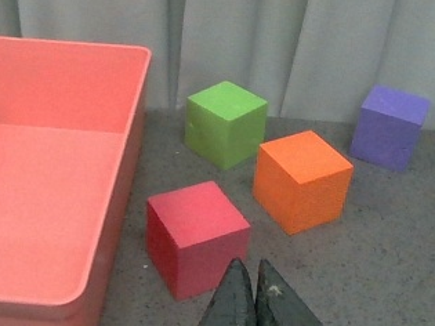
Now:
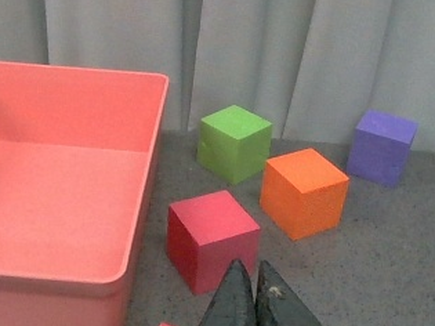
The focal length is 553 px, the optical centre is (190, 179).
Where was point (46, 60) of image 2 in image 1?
[17, 29]
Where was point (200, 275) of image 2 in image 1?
[182, 280]
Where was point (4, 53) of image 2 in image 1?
out of view
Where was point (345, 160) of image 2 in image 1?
[349, 142]
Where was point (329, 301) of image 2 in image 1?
[328, 307]
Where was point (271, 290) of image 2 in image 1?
on the gripper
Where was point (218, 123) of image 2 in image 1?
[207, 102]
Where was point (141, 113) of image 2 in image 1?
[122, 91]
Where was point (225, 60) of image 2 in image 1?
[216, 30]
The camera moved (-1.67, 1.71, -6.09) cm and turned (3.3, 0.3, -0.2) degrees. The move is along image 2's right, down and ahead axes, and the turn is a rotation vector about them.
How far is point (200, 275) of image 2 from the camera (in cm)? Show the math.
Same point in image 1: (182, 280)
Lens distortion: small
Corrected for the turn = (182, 280) rotated by (-3.3, -0.3, 0.2) degrees = (179, 313)
Disparity in y = 313 - 275 = 38 px
Pixels from centre = 313 - 179 = 134 px
Depth = (focal length * move down - pixels from centre * move ahead) / disparity = (553 * 1.71 - 134 * (-6.09)) / 38 = (945.63 - (-816.06)) / 38 = 1761.69 / 38 = 46.4 cm
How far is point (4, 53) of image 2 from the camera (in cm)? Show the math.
Same point in image 1: out of view, so can't triangulate
Estimated depth ~ 70.4 cm
